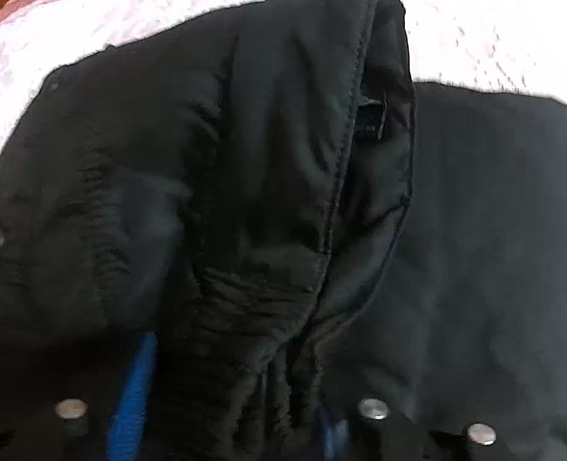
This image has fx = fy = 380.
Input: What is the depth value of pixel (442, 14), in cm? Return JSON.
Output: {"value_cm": 26.7}
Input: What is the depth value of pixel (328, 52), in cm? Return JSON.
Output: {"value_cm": 9.4}
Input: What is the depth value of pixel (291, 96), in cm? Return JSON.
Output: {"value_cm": 9.7}
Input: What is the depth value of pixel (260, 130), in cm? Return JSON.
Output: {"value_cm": 10.0}
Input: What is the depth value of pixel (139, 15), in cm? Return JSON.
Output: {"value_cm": 34.3}
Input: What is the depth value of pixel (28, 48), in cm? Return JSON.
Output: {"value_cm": 37.8}
